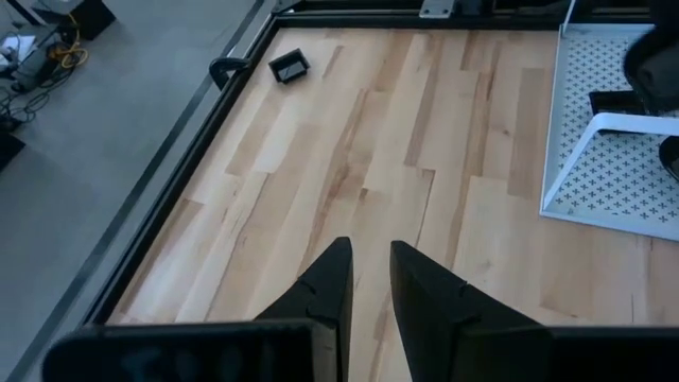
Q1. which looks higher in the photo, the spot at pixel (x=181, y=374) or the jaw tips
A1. The jaw tips

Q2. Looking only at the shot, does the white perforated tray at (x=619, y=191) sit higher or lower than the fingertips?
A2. Higher

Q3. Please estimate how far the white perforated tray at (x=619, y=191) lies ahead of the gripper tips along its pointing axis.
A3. Approx. 26.2cm

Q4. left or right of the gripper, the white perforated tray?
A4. Right

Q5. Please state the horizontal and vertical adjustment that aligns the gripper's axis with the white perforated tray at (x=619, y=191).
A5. Right 29.8cm; down 7.1cm

